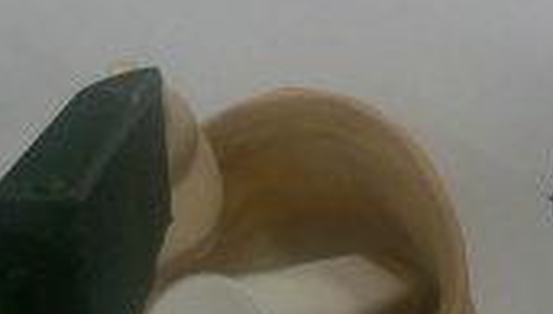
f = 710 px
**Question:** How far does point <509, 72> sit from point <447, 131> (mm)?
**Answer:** Roughly 34mm.

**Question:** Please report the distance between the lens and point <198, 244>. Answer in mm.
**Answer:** 148mm or so.

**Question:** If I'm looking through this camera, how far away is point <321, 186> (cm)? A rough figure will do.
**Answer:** That's 17cm.

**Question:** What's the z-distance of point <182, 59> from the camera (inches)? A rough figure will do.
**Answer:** That's 11in.

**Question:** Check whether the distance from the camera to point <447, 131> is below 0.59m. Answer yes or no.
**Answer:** Yes

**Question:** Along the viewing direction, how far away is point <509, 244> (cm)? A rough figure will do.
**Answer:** It's about 21cm away.

